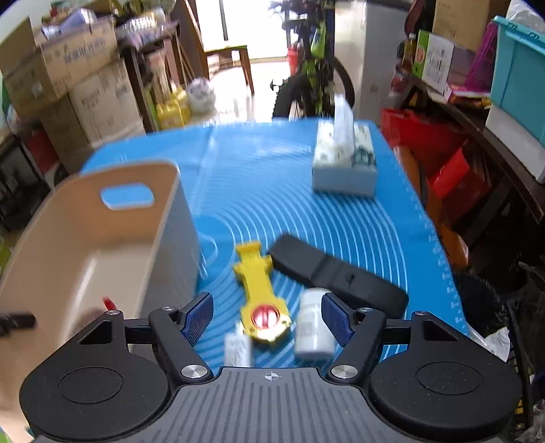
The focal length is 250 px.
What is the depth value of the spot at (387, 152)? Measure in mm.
Somewhere near 418 millimeters.
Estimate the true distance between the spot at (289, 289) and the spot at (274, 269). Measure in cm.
approx 3.0 centimeters
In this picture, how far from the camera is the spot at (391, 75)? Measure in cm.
Depth: 103.3 centimeters.
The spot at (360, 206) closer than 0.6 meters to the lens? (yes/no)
yes
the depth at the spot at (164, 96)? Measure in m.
It's about 1.321 meters away.
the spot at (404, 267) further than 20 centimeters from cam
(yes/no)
yes
